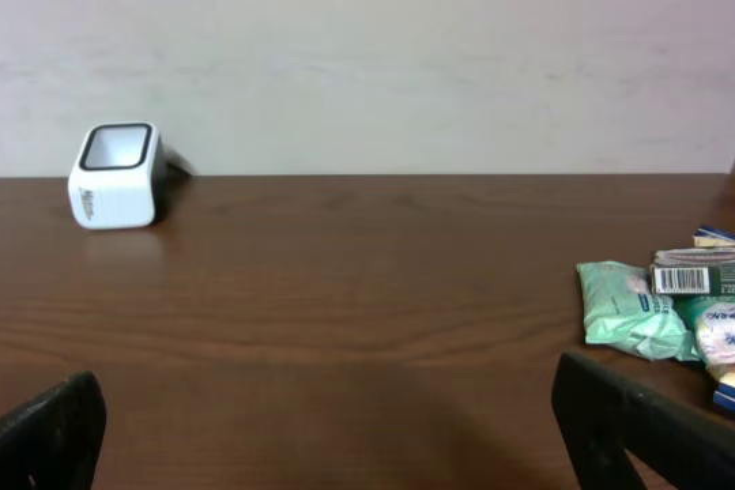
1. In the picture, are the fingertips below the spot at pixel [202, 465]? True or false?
False.
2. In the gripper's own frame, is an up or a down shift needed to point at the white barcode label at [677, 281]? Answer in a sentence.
In the gripper's own frame, the vertical direction toward the white barcode label at [677, 281] is down.
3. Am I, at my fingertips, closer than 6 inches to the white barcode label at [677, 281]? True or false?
False
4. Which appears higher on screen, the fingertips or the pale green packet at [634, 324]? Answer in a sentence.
The pale green packet at [634, 324] is higher in the image.
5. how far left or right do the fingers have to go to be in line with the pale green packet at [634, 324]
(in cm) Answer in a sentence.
Lining my fingers up with the pale green packet at [634, 324] takes a sideways move of 22.7 centimetres to the right.
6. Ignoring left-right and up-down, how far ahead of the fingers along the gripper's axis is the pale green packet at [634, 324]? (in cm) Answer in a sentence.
Along where the gripper points, the separation between its tips and the pale green packet at [634, 324] is 19.1 centimetres.
